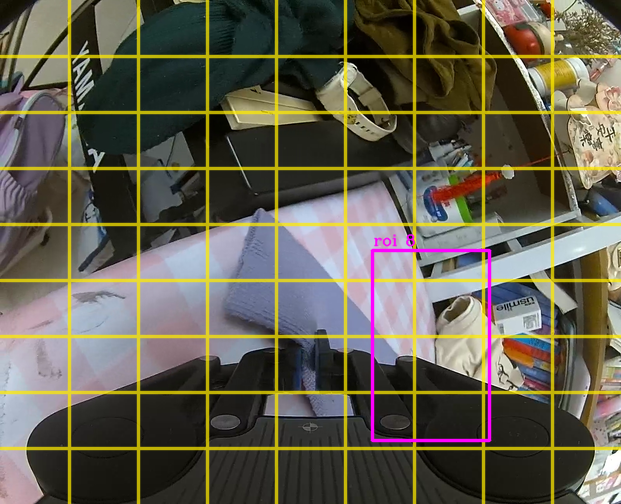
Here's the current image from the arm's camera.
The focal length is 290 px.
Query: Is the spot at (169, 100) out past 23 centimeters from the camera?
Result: No
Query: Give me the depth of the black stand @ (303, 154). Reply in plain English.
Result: The camera's distance to the black stand @ (303, 154) comes out to 19.8 centimeters.
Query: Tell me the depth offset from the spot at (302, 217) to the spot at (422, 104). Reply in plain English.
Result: Along the viewing axis, the spot at (422, 104) lies beyond the spot at (302, 217) by 5.1 centimeters.
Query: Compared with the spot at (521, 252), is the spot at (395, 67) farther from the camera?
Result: No
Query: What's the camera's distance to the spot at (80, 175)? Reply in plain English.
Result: The spot at (80, 175) lies at roughly 60.3 centimeters from the camera.
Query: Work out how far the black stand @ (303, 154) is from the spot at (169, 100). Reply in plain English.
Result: Taking depth into account, the black stand @ (303, 154) and the spot at (169, 100) are 10.1 centimeters apart.
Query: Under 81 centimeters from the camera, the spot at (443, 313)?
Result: Yes
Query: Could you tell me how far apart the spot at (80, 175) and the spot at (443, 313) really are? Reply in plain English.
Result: The distance from the spot at (80, 175) to the spot at (443, 313) is 95.0 centimeters.
